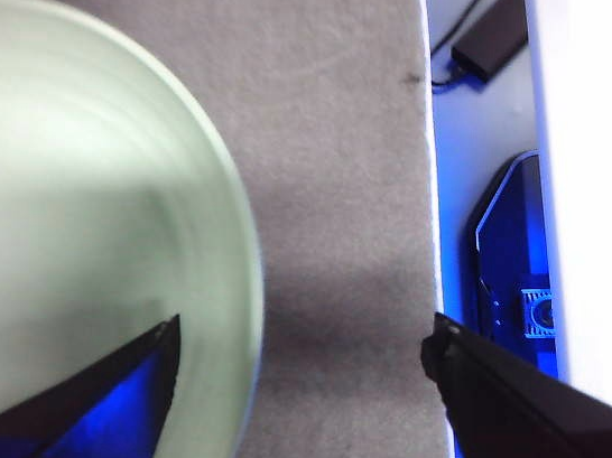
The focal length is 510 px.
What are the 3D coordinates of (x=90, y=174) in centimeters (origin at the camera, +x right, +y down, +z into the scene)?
(-8.5, -2.2, 20.1)

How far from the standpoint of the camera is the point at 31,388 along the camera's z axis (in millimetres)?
193

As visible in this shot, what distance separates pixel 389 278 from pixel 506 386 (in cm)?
14.8

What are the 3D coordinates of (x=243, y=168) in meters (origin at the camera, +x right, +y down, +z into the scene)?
(-0.032, -0.031, 0.263)

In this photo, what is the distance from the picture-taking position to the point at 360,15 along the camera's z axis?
0.27 metres

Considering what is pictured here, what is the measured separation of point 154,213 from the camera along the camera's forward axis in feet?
0.67

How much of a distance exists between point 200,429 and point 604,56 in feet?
0.78

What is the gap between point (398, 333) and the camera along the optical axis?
23.5cm

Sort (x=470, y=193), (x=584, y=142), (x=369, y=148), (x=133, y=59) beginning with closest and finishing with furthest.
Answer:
(x=133, y=59)
(x=584, y=142)
(x=369, y=148)
(x=470, y=193)

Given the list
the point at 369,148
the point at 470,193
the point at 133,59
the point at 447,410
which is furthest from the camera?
the point at 470,193

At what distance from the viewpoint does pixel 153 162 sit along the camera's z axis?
0.20 meters

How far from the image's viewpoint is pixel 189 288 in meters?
0.20

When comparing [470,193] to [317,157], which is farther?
[470,193]

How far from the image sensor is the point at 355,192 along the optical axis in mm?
252

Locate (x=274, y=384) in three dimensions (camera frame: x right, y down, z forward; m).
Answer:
(-0.015, 0.075, 0.244)

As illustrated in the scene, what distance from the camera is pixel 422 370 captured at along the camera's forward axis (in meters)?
0.23

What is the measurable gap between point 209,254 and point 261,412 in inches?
3.45

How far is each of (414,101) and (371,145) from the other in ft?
0.10

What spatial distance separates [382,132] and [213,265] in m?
0.11

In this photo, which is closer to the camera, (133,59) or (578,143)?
(133,59)

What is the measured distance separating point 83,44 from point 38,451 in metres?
0.17

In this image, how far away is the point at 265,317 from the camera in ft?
0.81
